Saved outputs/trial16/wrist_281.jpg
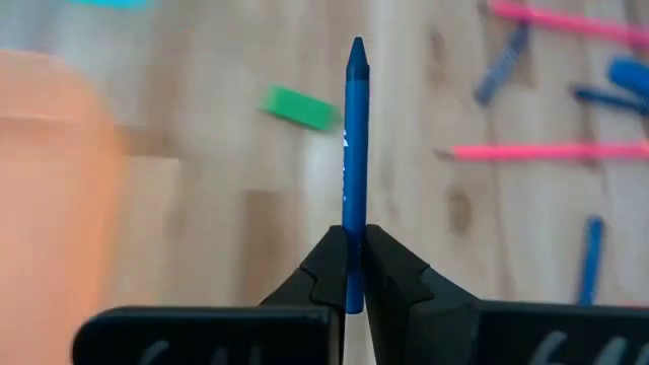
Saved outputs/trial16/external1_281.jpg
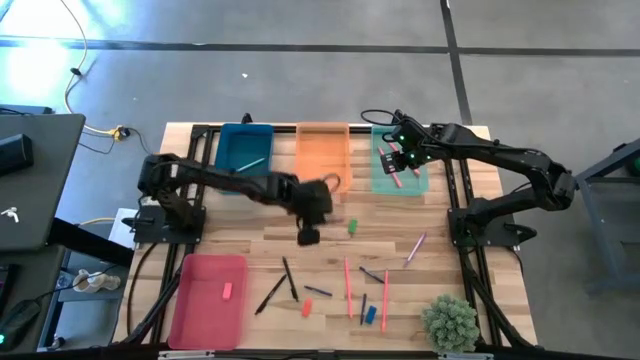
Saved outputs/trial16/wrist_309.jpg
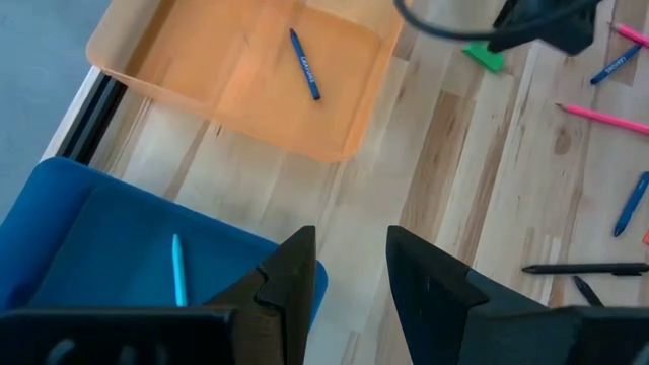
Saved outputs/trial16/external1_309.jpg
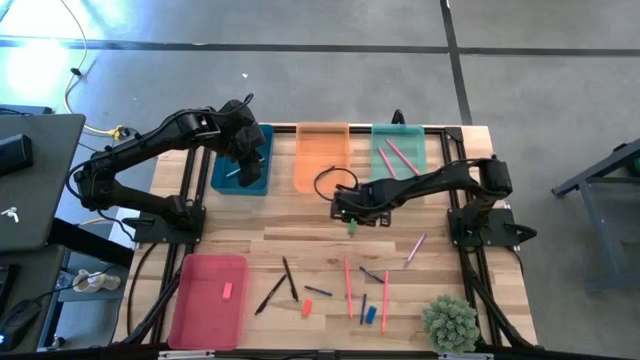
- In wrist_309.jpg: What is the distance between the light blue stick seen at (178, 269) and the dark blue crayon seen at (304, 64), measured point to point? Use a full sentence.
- The 3D distance between the light blue stick seen at (178, 269) and the dark blue crayon seen at (304, 64) comes to 24.8 cm.
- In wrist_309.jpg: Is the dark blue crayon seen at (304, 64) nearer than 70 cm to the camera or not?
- Yep.
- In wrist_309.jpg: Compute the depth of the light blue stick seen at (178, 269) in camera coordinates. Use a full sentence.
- The photo places the light blue stick seen at (178, 269) at a depth of 31.3 cm.
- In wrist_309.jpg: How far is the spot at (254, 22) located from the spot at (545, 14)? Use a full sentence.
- The estimated distance from the spot at (545, 14) to the spot at (254, 22) is 28.4 cm.
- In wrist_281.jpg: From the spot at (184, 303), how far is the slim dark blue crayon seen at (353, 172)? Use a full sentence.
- The spot at (184, 303) and the slim dark blue crayon seen at (353, 172) sit about 16.7 cm from each other.
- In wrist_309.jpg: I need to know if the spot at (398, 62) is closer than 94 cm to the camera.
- Yep.
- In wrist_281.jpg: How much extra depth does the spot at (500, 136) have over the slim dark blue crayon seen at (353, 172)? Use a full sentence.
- From the camera, the spot at (500, 136) is more distant than the slim dark blue crayon seen at (353, 172) by 15.4 cm.
